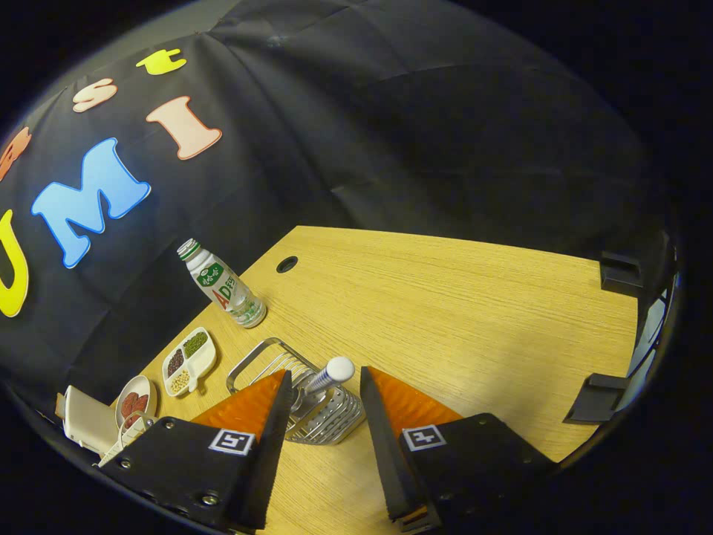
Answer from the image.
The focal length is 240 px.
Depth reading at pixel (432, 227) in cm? about 75.3 centimeters
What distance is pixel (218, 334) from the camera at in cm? about 38.8 centimeters
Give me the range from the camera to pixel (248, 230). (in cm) about 71.2 centimeters
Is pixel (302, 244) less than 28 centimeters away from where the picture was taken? no
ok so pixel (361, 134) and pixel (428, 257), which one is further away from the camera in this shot pixel (361, 134)
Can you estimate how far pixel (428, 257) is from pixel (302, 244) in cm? about 30.6 centimeters
